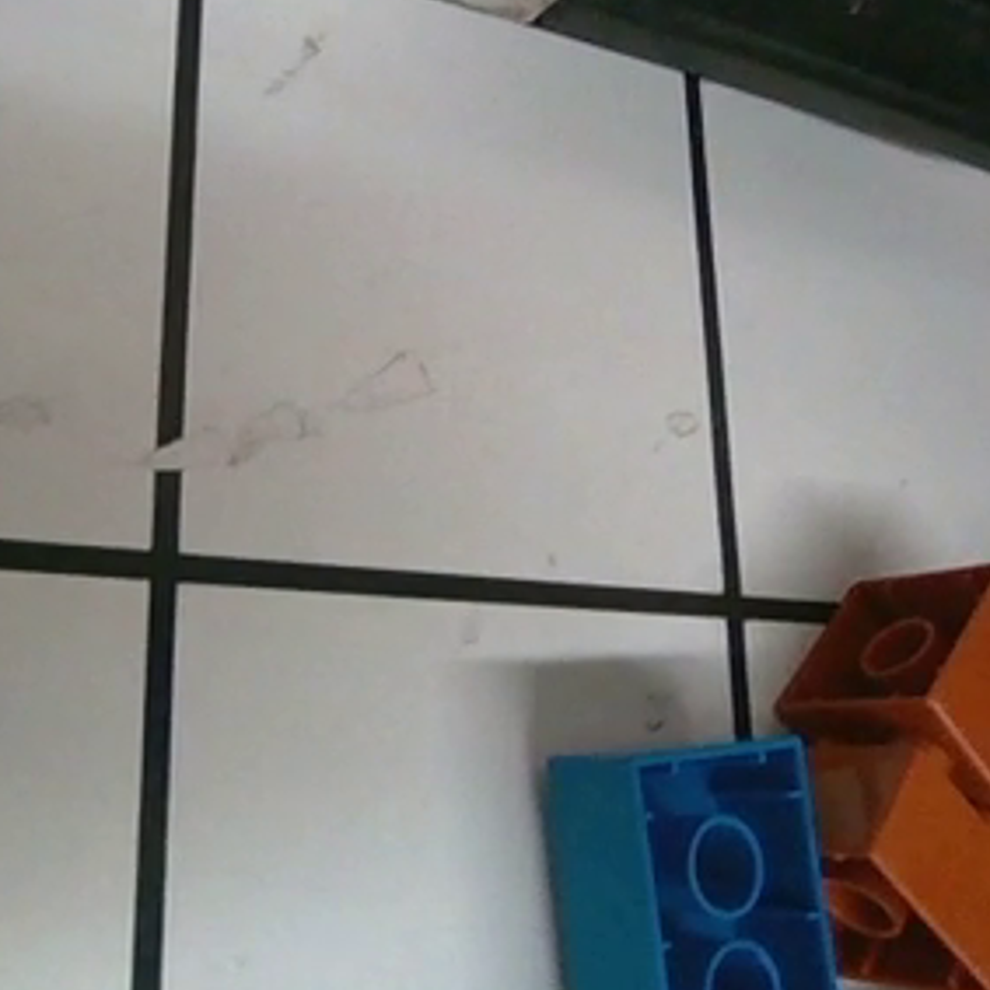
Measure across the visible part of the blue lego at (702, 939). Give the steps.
Physical size ≈ 3.6 cm
Edge pixels: (566, 961), (829, 920)
Size in the image = sqrt((829 - 566)^2 + (961 - 920)^2) = 266 px
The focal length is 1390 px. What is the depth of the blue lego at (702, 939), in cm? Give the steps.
Distance = focal length * physical size / size in the image = 1390 * 3.6 / 266 = 18.8 cm
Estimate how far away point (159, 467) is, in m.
0.19
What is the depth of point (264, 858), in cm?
17.9
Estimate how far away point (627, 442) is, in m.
0.23
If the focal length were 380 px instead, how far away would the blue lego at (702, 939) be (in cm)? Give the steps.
Distance = focal length * physical size / size in the image = 380 * 3.6 / 266 = 5.1 cm
